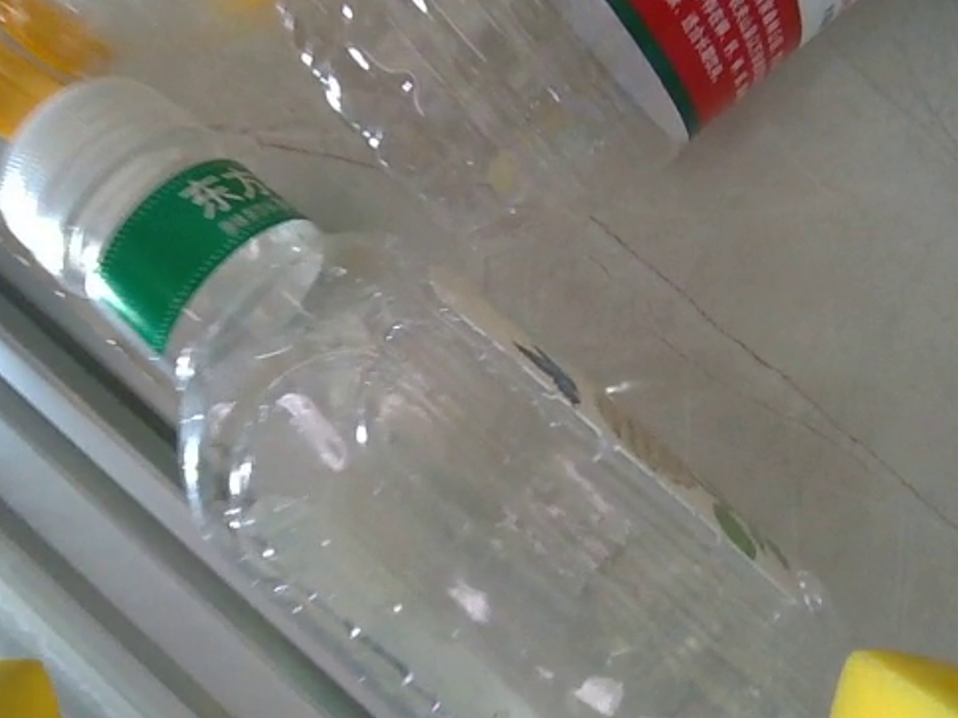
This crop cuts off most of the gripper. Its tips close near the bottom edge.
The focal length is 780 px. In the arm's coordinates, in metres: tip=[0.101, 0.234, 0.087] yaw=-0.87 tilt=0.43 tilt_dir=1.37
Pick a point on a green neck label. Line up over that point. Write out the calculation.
Green neck label: at (194, 250)
Going straight down, the gripper lands at: (486, 620)
Error right in the picture ≈ -0.050 m
Error up in the picture ≈ 0.057 m
Picture right, in the arm's axes = (cos(yaw), sin(yaw)) = (cos(-0.87), sin(-0.87)) = (0.645, -0.764)
Picture up, in the arm's axes = (-sin(yaw), cos(yaw)) = (0.764, 0.645)
Move = error right · picture right + error up · picture up = -0.050 · (0.645, -0.764) + 0.057 · (0.764, 0.645) = (0.011, 0.075) m
Target = tip + move = (0.101, 0.234) + (0.011, 0.075) = (0.112, 0.309) m
Distance to move = √(0.011² + 0.075²) = 0.076 m
Already lined up (within 0.02 m)? 0.076 ≥ 0.02, so no
